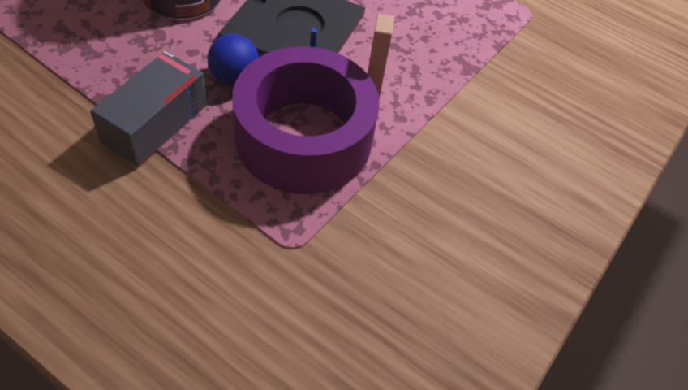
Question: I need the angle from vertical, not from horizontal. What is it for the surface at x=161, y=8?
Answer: 0 degrees

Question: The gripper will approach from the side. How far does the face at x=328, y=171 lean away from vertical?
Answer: 0 degrees

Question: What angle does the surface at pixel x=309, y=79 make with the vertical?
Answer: 0 degrees

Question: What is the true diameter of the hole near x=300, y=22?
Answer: 2 inches

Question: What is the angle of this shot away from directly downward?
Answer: 35 degrees

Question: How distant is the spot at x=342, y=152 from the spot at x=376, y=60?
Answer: 4 inches

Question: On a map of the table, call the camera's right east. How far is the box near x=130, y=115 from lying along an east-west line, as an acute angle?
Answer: 57 degrees

